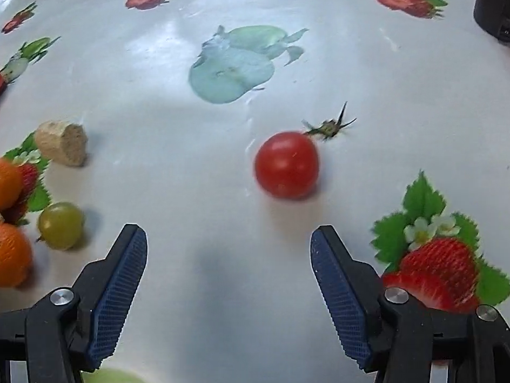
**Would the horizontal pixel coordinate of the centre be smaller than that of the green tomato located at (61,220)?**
no

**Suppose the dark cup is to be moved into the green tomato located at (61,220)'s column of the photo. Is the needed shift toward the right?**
no

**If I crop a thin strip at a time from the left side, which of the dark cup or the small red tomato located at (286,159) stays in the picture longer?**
the dark cup

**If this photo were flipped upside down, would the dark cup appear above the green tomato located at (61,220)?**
no

